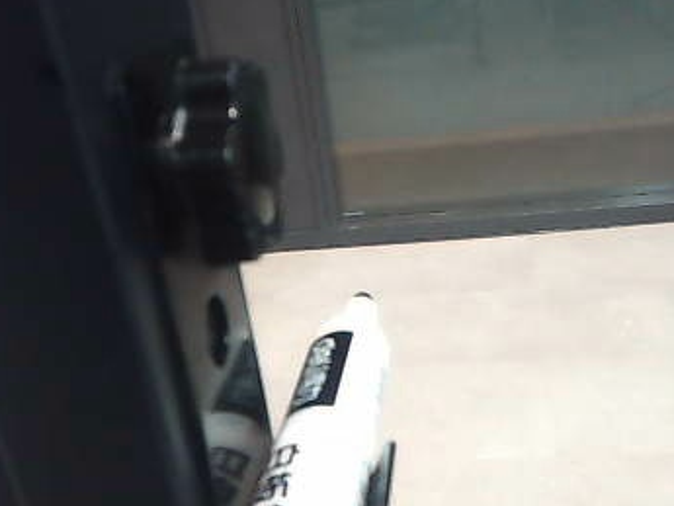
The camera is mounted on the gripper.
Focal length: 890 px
In this image, the depth of the black bracket seen at [213, 137] is roughly 0.09 meters.
From where the picture was taken, point [491, 469] is about 1.42 meters away.
Along the camera's viewing axis, point [499, 12] is 2.01 meters out.
Relative to the camera, point [577, 364] sits at a depth of 1.67 meters.
